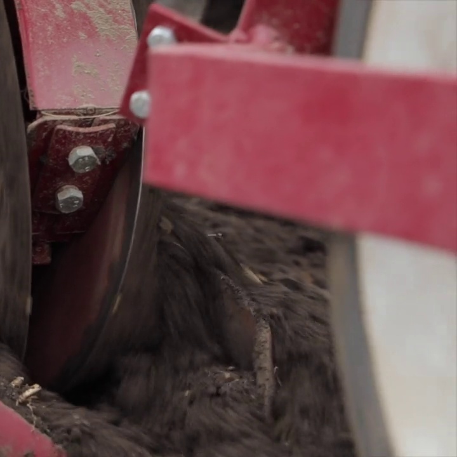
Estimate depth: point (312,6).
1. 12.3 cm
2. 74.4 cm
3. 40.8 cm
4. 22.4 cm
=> 2
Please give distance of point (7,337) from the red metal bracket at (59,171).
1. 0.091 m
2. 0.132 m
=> 2
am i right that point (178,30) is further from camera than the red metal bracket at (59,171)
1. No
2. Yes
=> 1
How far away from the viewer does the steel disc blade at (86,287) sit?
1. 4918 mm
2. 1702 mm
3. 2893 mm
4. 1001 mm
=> 4
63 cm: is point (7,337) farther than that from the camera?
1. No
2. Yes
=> 2
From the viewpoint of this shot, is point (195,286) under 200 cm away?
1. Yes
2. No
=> 1
